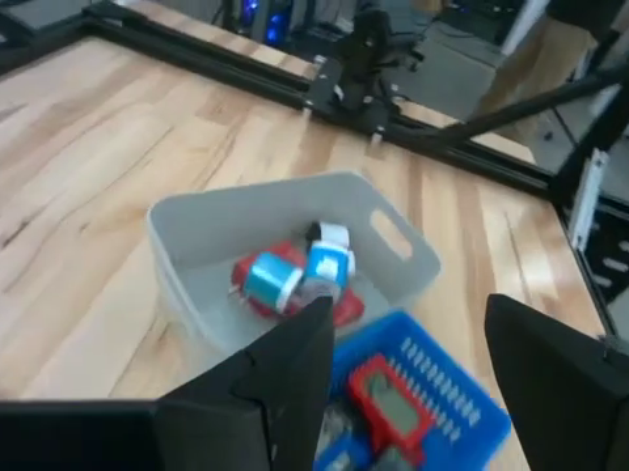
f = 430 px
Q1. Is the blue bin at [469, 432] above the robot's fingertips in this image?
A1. no

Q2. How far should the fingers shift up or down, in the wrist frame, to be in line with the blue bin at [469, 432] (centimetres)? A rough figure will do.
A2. down by 18

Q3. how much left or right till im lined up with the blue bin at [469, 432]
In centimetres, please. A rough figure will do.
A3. right by 6

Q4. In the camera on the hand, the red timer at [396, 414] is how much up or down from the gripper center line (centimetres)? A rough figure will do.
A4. down by 16

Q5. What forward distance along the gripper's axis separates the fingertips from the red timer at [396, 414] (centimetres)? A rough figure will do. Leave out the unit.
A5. 14

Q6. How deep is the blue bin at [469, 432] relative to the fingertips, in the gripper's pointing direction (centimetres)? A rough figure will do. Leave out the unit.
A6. 14

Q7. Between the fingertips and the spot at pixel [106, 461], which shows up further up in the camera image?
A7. the fingertips

